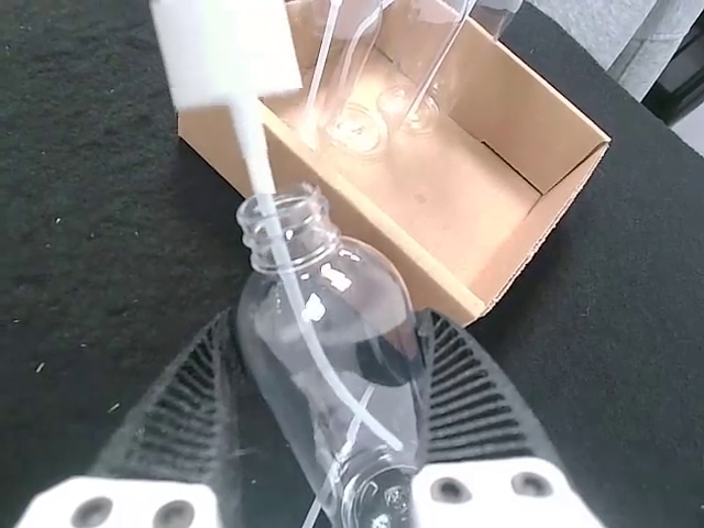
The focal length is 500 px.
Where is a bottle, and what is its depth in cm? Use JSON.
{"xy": [358, 312], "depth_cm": 11.3}
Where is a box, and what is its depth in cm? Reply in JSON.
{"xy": [460, 202], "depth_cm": 27.0}
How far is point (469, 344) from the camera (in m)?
0.112
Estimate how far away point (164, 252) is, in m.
0.203
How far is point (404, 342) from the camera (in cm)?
11.8
